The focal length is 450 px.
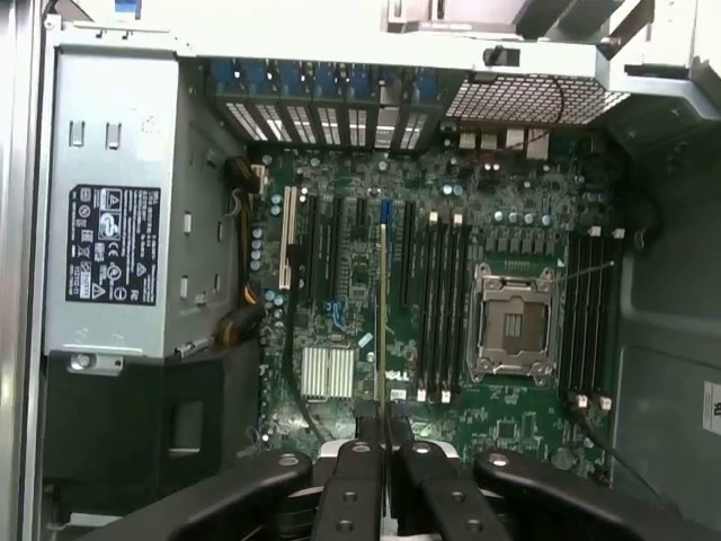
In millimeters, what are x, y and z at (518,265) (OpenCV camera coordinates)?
(138, -9, 383)

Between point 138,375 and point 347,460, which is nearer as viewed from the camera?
point 347,460

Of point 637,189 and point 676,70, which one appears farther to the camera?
point 637,189

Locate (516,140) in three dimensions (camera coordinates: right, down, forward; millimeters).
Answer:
(126, -109, 353)

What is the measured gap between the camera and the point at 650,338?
344 mm

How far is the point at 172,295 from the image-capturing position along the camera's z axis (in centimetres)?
25.0

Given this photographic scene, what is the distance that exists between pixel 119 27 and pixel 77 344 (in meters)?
0.173

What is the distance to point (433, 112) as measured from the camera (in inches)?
11.25

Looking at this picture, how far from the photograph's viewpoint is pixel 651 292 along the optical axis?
34.7 centimetres

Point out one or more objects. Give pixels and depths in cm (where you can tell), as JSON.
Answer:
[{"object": "black label", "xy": [114, 241], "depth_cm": 23.9}, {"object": "motherboard", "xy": [361, 271], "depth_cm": 38.5}, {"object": "CPU socket", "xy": [513, 327], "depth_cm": 38.2}, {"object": "ram", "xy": [382, 338]}]

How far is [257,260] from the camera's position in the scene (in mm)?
381

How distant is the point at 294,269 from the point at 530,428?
0.246m

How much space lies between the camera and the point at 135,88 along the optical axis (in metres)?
0.237

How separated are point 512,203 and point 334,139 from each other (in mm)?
162

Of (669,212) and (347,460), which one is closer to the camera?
(347,460)

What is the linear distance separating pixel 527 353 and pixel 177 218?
0.975 feet

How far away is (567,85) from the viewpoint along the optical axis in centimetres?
27.8

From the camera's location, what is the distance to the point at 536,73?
23.3 centimetres
